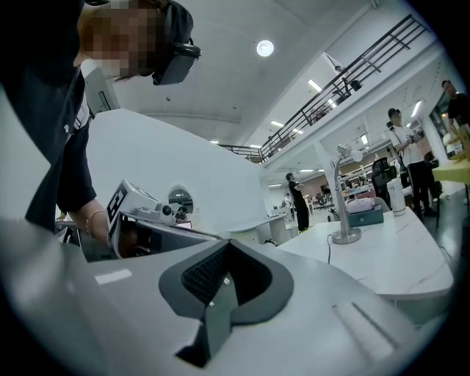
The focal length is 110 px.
Guess how far the surface at column 245, row 130 is from the lens. In m, please. Tell me briefly.
5.89 metres or so.

Distance of the surface at column 307, row 164 from camera < 7 metres?
Yes.

Please tell me the depth of the surface at column 328, row 124 as seen from the camera. In m, please. Tell me briefly.
About 2.13 metres.

How far does the camera sit from the surface at column 180, row 136 (m)? Tell me briefly.
2.06 metres.

What is the distance between the camera and the surface at column 301, row 144 (m)? Tell me briefly.
Looks like 3.00 metres.

Would you say the surface at column 190, row 197 sits under 0.9 metres away from the camera?
No.

Distance of the surface at column 315, row 118 from the lens (m)? Tell me briefly.
Roughly 2.63 metres.

